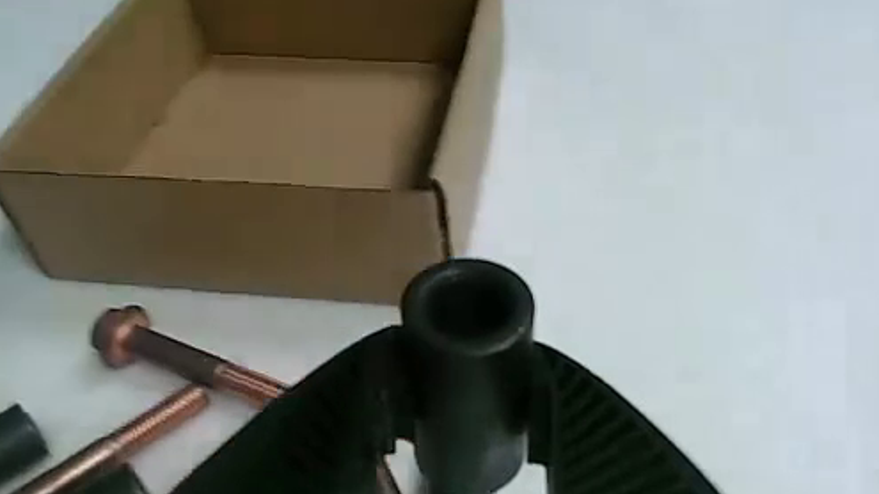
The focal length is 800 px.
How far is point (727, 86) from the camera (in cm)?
36.1
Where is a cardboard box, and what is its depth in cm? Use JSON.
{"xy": [269, 127], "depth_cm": 34.9}
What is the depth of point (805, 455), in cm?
22.8
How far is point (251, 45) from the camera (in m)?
0.379
